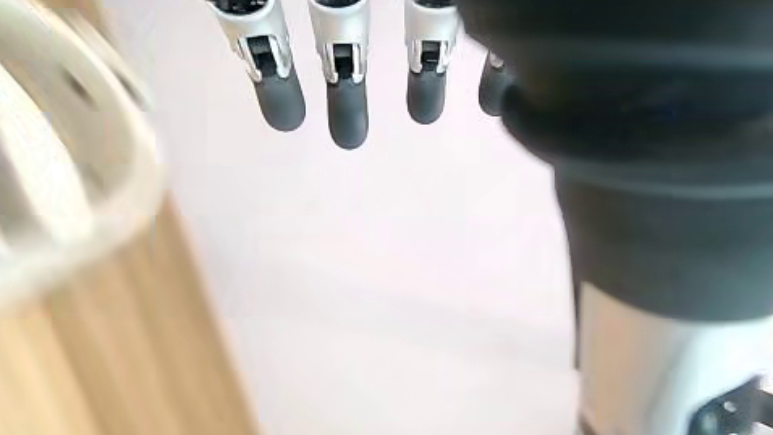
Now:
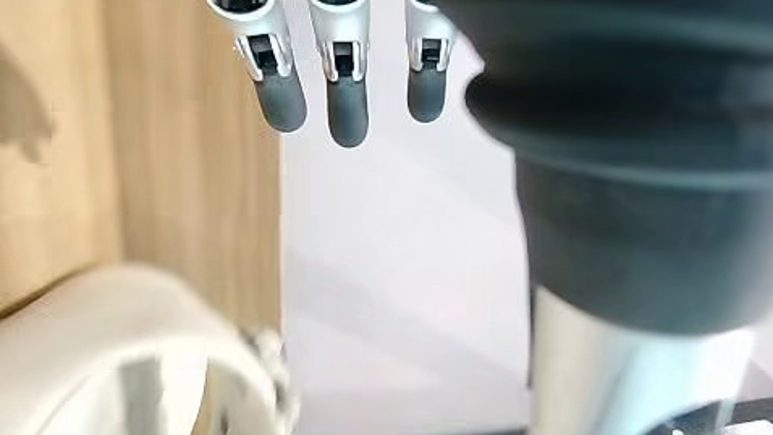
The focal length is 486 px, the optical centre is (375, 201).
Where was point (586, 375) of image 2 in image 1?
on the gripper
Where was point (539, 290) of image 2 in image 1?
on the gripper
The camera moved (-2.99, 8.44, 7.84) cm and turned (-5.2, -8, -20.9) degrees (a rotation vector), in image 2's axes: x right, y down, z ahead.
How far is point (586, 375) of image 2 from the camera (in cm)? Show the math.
Match in image 1: it moves with the camera, so can't triangulate
Depth by eye ~ 6.1 cm
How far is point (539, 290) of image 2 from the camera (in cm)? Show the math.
Match in image 1: it moves with the camera, so can't triangulate
Depth by eye ~ 6.3 cm
